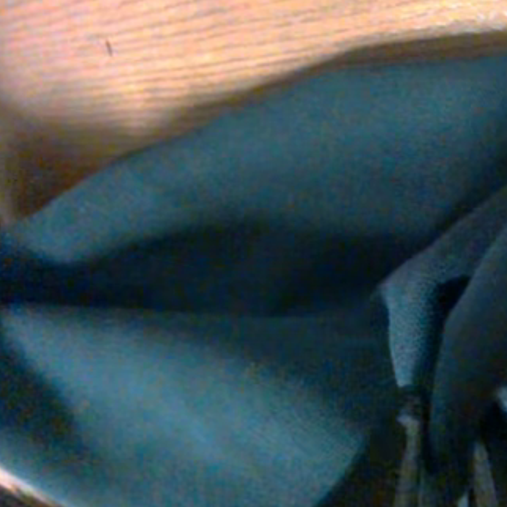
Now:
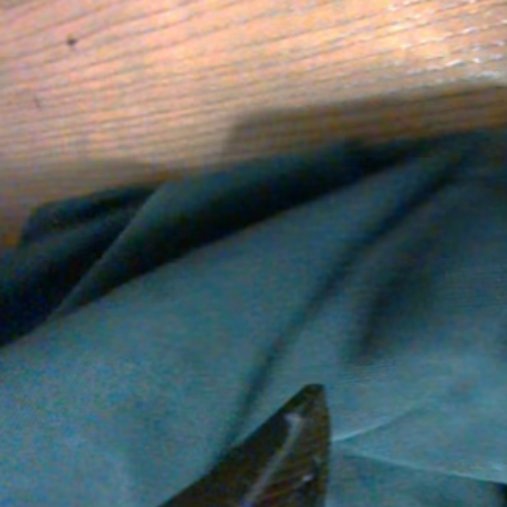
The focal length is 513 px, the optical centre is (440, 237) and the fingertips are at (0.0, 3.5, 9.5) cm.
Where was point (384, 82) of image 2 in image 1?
[492, 33]
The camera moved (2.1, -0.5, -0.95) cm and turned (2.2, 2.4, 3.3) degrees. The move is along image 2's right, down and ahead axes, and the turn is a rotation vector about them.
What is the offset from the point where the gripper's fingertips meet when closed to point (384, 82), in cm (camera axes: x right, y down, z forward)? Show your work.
Match in image 1: (492, 33)
Lens distortion: small
Corrected for the turn = (492, 33) rotated by (-2.2, -2.4, -3.3) degrees = (459, 54)
Parallax in x = 459 - 384 = 75 px
Pixels from centre = 459 - 440 = 19 px
Depth = (focal length · move right - pixels from centre · move ahead) / parallax = (513 · 2.1 - 19 · (-0.95)) / 75 = (1077.3 - (-18.05)) / 75 = 1095.35 / 75 = 14.6 cm
Right of the camera = (x - centre x) · depth / focal length = (384 - 440) · 14.6 / 513 = -1.6 cm
Down from the camera = (y - centre y) · depth / focal length = (82 - 237) · 14.6 / 513 = -4.4 cm
From the fingertips = (right, down, depth) - fingertips = (-1.6, -4.4, 14.6) - (0.0, 3.5, 9.5) = (-1.6, -7.9, 5.1) cm
Between the fingers? no
